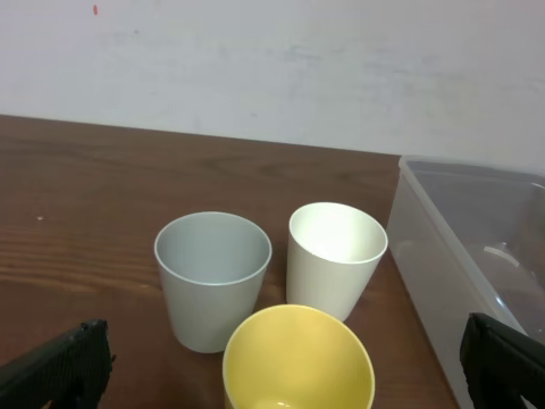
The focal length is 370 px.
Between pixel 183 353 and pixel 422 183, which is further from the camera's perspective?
pixel 422 183

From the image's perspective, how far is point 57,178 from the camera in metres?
0.445

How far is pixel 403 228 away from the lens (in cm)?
35.2

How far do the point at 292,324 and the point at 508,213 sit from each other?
0.321 m

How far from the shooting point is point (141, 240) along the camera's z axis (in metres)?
0.371

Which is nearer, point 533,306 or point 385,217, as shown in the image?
point 533,306

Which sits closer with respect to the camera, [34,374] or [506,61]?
[34,374]

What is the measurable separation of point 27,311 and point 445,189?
399 millimetres

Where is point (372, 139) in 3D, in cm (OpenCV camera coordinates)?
(16.6, -10.8, 60.6)

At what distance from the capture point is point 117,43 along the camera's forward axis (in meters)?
0.521

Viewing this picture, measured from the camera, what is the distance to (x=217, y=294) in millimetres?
226

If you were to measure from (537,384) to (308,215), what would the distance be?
250mm

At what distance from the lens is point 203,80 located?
0.550 meters

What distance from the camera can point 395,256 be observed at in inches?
14.93

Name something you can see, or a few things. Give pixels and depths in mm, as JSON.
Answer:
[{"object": "yellow cup", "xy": [299, 362], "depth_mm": 225}]

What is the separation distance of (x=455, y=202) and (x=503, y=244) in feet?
0.308

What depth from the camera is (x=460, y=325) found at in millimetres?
252

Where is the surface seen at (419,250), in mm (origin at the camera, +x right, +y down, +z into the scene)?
(126, 39, 313)
